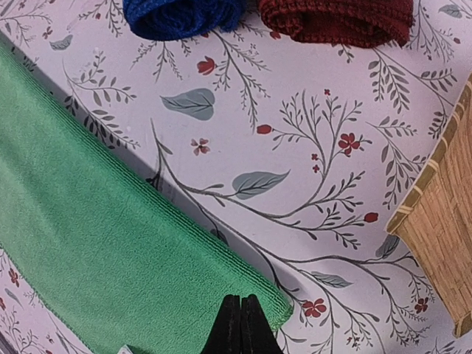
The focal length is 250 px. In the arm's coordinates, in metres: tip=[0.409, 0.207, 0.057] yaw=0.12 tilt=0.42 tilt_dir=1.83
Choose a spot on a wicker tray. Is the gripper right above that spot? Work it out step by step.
Wicker tray: pixel (431, 220)
Spot straight below the gripper: (244, 264)
Error right in the picture ≈ 0.107 m
Error up in the picture ≈ 0.023 m
Picture right, in the arm's axes = (cos(yaw), sin(yaw)) = (cos(0.12), sin(0.12)) = (0.993, 0.120)
Picture up, in the arm's axes = (-sin(yaw), cos(yaw)) = (-0.120, 0.993)
Move = error right × picture right + error up × picture up = 0.107 × (0.993, 0.120) + 0.023 × (-0.120, 0.993) = (0.103, 0.036) m
New position = tip + move = (0.409, 0.207) + (0.103, 0.036) = (0.512, 0.243) m
Length of the move = √(0.103² + 0.036²) = 0.109 m
Lined up (within 0.02 m)? 0.109 ≥ 0.02, so no
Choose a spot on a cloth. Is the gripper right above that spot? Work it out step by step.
Cloth: pixel (156, 20)
Spot straight below the gripper: (244, 264)
Error right in the picture ≈ -0.043 m
Error up in the picture ≈ 0.136 m
Picture right, in the arm's axes = (cos(yaw), sin(yaw)) = (cos(0.12), sin(0.12)) = (0.993, 0.120)
Picture up, in the arm's axes = (-sin(yaw), cos(yaw)) = (-0.120, 0.993)
Move = error right × picture right + error up × picture up = -0.043 × (0.993, 0.120) + 0.136 × (-0.120, 0.993) = (-0.059, 0.130) m
New position = tip + move = (0.409, 0.207) + (-0.059, 0.130) = (0.350, 0.337) m
Length of the move = √((-0.059)² + 0.130²) = 0.143 m
Lined up (within 0.02 m)? 0.143 ≥ 0.02, so no
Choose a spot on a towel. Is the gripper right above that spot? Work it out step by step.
Towel: pixel (113, 259)
Spot straight below the gripper: (244, 264)
Error right in the picture ≈ -0.085 m
Error up in the picture ≈ -0.002 m
Picture right, in the arm's axes = (cos(yaw), sin(yaw)) = (cos(0.12), sin(0.12)) = (0.993, 0.120)
Picture up, in the arm's axes = (-sin(yaw), cos(yaw)) = (-0.120, 0.993)
Move = error right × picture right + error up × picture up = -0.085 × (0.993, 0.120) + (-0.002) × (-0.120, 0.993) = (-0.084, -0.012) m
New position = tip + move = (0.409, 0.207) + (-0.084, -0.012) = (0.325, 0.195) m
Length of the move = √((-0.084)² + (-0.012)²) = 0.085 m
Lined up (within 0.02 m)? 0.085 ≥ 0.02, so no
